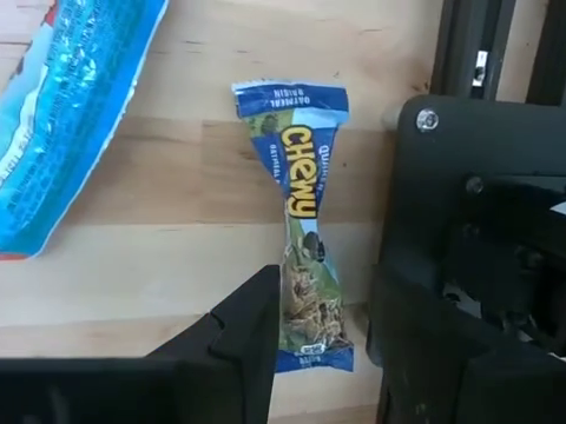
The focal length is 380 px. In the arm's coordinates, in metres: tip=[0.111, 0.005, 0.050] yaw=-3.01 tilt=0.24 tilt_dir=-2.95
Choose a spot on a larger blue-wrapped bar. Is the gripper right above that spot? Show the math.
Larger blue-wrapped bar: at (58, 123)
Spot straight below the gripper: (291, 226)
Error right in the picture ≈ -0.076 m
Error up in the picture ≈ 0.041 m
Picture right, in the arm's axes = (cos(yaw), sin(yaw)) = (cos(-3.01), sin(-3.01)) = (-0.991, -0.131)
Picture up, in the arm's axes = (-sin(yaw), cos(yaw)) = (0.131, -0.991)
Move = error right × picture right + error up × picture up = -0.076 × (-0.991, -0.131) + 0.041 × (0.131, -0.991) = (0.081, -0.031) m
Goal = tip + move = (0.111, 0.005) + (0.081, -0.031) = (0.192, -0.026) m
Length of the move = √(0.081² + (-0.031)²) = 0.087 m
Lined up (within 0.02 m)? 0.087 ≥ 0.02, so no
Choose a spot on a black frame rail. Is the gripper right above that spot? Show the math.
Black frame rail: at (461, 47)
Spot straight below the gripper: (291, 226)
Error right in the picture ≈ 0.080 m
Error up in the picture ≈ 0.067 m
Picture right, in the arm's axes = (cos(yaw), sin(yaw)) = (cos(-3.01), sin(-3.01)) = (-0.991, -0.131)
Picture up, in the arm's axes = (-sin(yaw), cos(yaw)) = (0.131, -0.991)
Move = error right × picture right + error up × picture up = 0.080 × (-0.991, -0.131) + 0.067 × (0.131, -0.991) = (-0.071, -0.077) m
Goal = tip + move = (0.111, 0.005) + (-0.071, -0.077) = (0.040, -0.072) m
Length of the move = √((-0.071)² + (-0.077)²) = 0.105 m
Lined up (within 0.02 m)? 0.105 ≥ 0.02, so no
